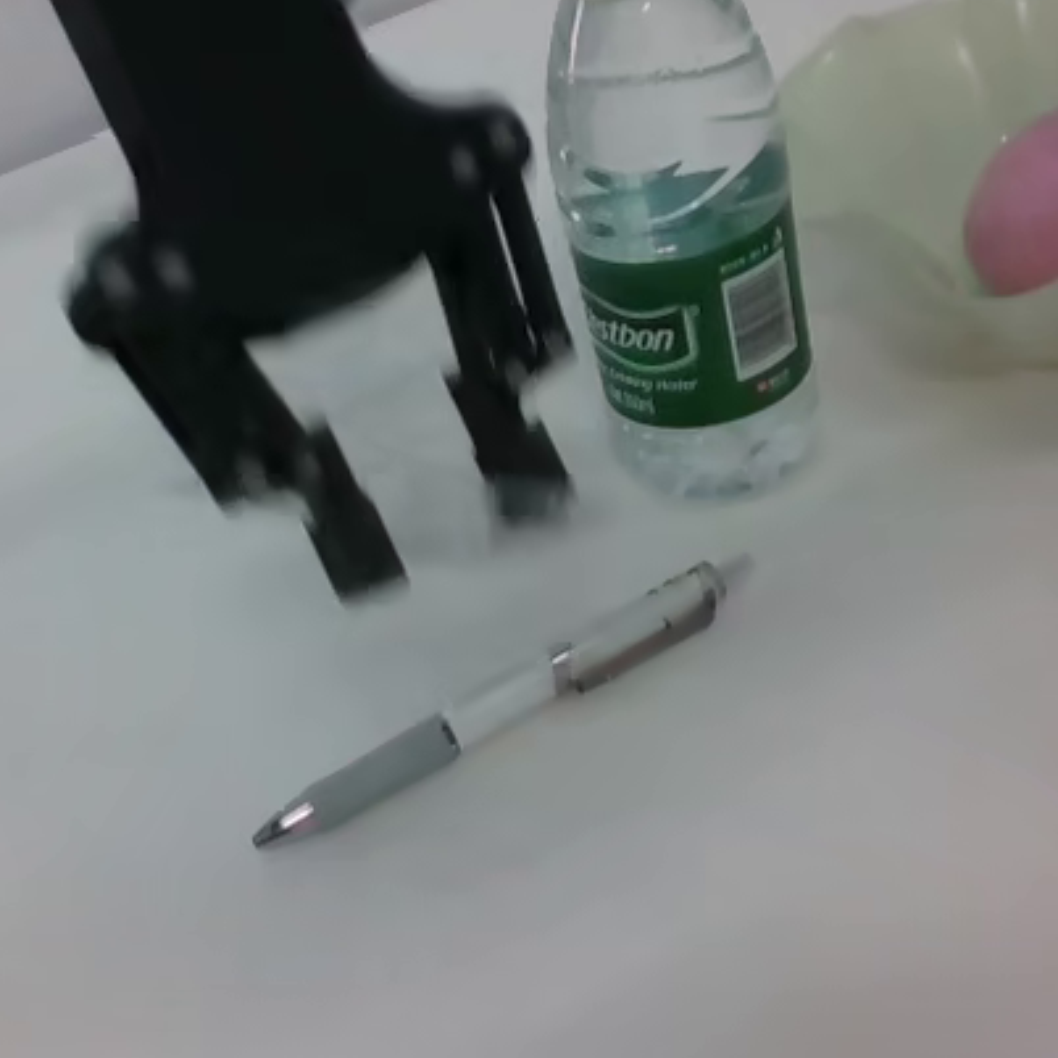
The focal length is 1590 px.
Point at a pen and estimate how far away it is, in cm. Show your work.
Position in the image: (501, 706)
Edge pixels: (254, 844), (725, 582)
Size in the image = √((725 - 254)² + (844 - 582)²) = 539 px
Physical size ≈ 13.8 cm
Depth = focal length · physical size / size in the image = 1590 · 13.8 / 539 = 40.7 cm
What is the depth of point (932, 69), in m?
0.540
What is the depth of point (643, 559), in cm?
44.1
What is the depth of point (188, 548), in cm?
50.6
